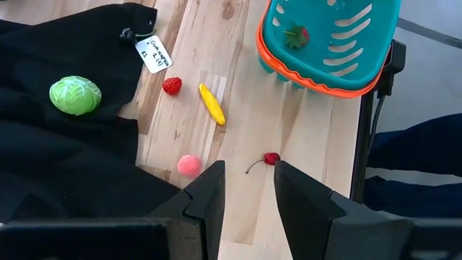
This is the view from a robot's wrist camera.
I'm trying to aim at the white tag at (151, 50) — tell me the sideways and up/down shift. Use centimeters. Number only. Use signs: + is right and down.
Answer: [-12.8, -5.2]
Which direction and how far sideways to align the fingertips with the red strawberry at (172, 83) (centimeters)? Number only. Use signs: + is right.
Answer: -9.4
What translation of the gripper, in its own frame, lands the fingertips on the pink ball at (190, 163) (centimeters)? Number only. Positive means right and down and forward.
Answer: [-6.7, 9.0, 18.2]
